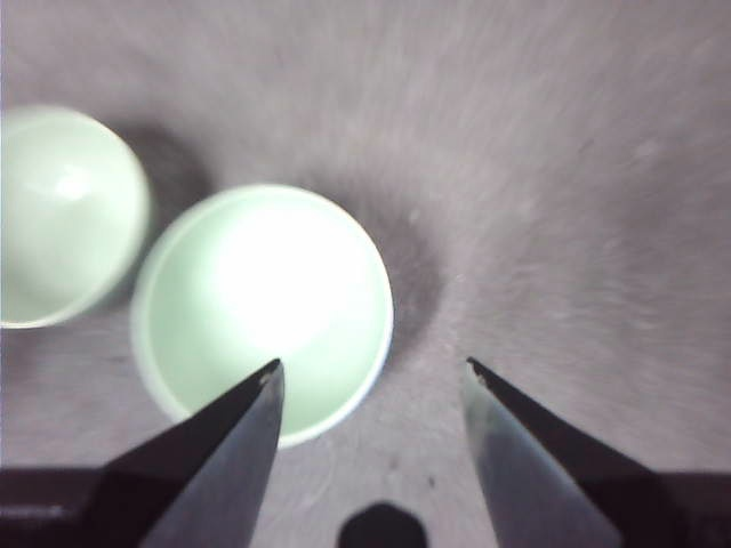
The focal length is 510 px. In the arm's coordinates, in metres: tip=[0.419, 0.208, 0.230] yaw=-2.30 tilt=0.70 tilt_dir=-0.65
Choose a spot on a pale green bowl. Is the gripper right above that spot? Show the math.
Pale green bowl: pixel (265, 273)
Spot straight below the gripper: (393, 428)
Offset right in the picture ≈ -0.081 m
Offset up in the picture ≈ 0.092 m
Picture right, in the arm's axes = (cos(yaw), sin(yaw)) = (cos(-2.30), sin(-2.30)) = (-0.666, -0.746)
Picture up, in the arm's axes = (-sin(yaw), cos(yaw)) = (0.746, -0.666)
Move = offset right · picture right + offset up · picture up = -0.081 · (-0.666, -0.746) + 0.092 · (0.746, -0.666) = (0.123, -0.001) m
New position = tip + move = (0.419, 0.208) + (0.123, -0.001) = (0.542, 0.207) m
Length of the move = √(0.123² + (-0.001)²) = 0.123 m
Lined up (within 0.02 m)? 0.123 ≥ 0.02, so no
